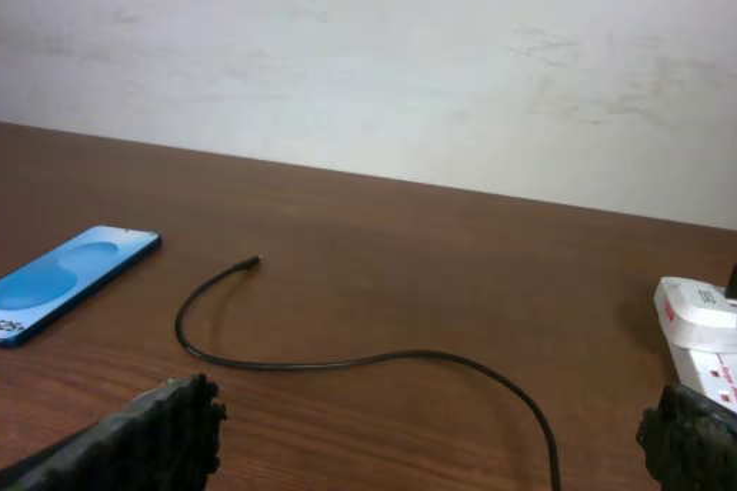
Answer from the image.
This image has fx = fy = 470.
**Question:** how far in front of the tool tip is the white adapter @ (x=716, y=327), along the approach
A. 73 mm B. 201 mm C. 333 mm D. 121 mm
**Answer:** B. 201 mm

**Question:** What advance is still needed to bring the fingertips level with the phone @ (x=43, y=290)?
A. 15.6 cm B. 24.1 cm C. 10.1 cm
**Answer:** B. 24.1 cm

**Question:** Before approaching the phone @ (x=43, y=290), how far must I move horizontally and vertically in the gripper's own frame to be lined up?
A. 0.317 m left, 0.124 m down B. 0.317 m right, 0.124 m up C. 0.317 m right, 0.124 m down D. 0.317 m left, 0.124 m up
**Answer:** A. 0.317 m left, 0.124 m down

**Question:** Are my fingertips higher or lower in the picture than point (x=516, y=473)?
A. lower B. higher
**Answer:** B. higher

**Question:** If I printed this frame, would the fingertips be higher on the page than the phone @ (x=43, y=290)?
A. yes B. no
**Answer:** B. no

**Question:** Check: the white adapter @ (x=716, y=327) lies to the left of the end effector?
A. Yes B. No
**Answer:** B. No

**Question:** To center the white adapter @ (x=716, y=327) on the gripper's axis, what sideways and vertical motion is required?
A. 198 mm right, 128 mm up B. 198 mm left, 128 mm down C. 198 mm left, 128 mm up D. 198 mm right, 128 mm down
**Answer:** D. 198 mm right, 128 mm down

